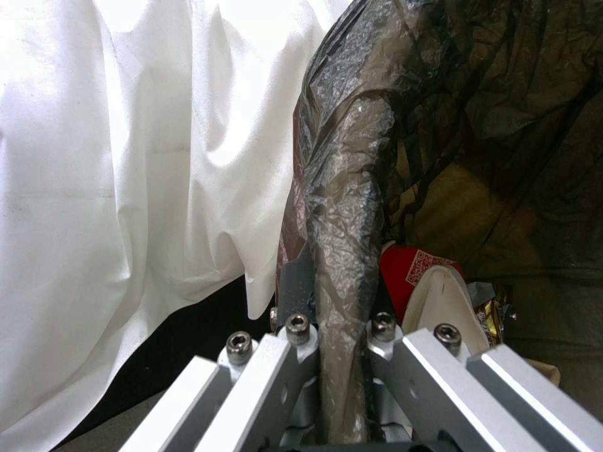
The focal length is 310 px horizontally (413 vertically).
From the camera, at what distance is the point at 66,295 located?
0.786 feet

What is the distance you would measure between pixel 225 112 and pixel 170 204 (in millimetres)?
87

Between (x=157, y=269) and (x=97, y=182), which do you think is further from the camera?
(x=157, y=269)

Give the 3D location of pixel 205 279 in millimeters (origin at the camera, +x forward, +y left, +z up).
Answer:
(305, 95, -38)

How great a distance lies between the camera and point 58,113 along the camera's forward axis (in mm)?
220

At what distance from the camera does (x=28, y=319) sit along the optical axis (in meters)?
0.22

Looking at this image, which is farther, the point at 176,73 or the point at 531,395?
the point at 176,73

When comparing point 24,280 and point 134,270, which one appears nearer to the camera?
point 24,280

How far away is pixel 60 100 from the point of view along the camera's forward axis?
220mm

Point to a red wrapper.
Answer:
[412,272]

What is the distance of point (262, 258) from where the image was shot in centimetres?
26.6

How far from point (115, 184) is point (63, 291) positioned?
0.244 feet

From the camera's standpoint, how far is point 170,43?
0.23 m

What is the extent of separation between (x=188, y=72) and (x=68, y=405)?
0.757ft

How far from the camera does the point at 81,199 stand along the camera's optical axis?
0.772ft

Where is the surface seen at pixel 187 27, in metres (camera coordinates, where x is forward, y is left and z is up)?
(0.233, 0.086, 0.116)

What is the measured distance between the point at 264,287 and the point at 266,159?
0.296ft

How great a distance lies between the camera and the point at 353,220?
0.11 meters
